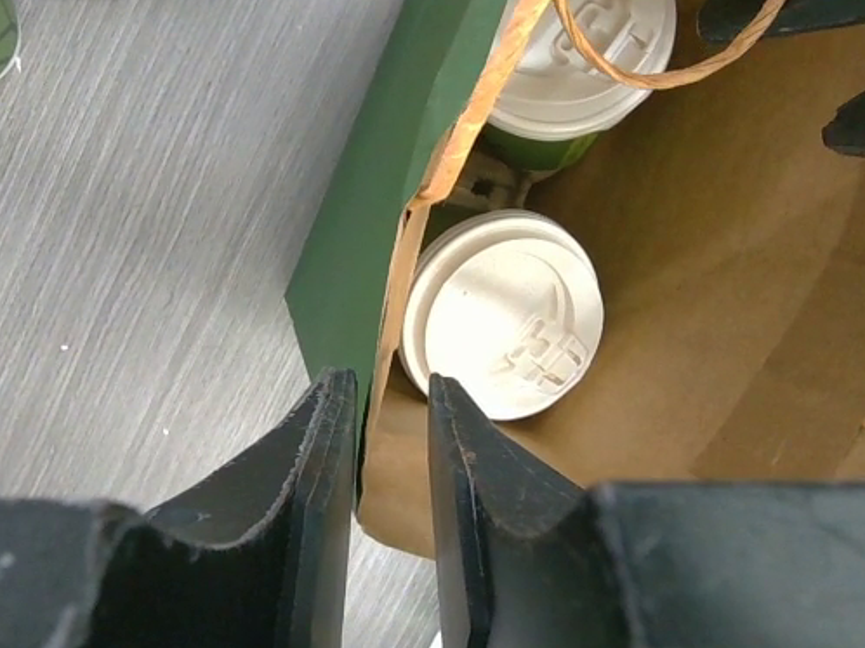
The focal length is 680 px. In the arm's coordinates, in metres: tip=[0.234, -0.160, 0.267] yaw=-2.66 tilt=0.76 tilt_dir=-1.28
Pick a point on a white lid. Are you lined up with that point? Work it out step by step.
White lid: pixel (554, 98)
Spot straight below the gripper: (389, 384)
Error right in the image ≈ 0.080 m
Error up in the image ≈ 0.079 m
Image right, in the arm's axes = (cos(yaw), sin(yaw)) = (cos(-2.66), sin(-2.66)) = (-0.886, -0.463)
Image up, in the arm's axes = (-sin(yaw), cos(yaw)) = (0.463, -0.886)
Move = error right × image right + error up × image up = 0.080 × (-0.886, -0.463) + 0.079 × (0.463, -0.886) = (-0.034, -0.107) m
Goal = tip + move = (0.234, -0.160) + (-0.034, -0.107) = (0.200, -0.267) m
Length of the move = √((-0.034)² + (-0.107)²) = 0.112 m
Lined up (within 0.02 m)? 0.112 ≥ 0.02, so no
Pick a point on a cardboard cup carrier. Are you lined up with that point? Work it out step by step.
Cardboard cup carrier: pixel (779, 344)
Spot straight below the gripper: (389, 384)
Error right in the image ≈ 0.131 m
Error up in the image ≈ -0.004 m
Image right, in the arm's axes = (cos(yaw), sin(yaw)) = (cos(-2.66), sin(-2.66)) = (-0.886, -0.463)
Image up, in the arm's axes = (-sin(yaw), cos(yaw)) = (0.463, -0.886)
Move = error right × image right + error up × image up = 0.131 × (-0.886, -0.463) + (-0.004) × (0.463, -0.886) = (-0.118, -0.057) m
Goal = tip + move = (0.234, -0.160) + (-0.118, -0.057) = (0.116, -0.217) m
Length of the move = √((-0.118)² + (-0.057)²) = 0.131 m
Lined up (within 0.02 m)? 0.131 ≥ 0.02, so no
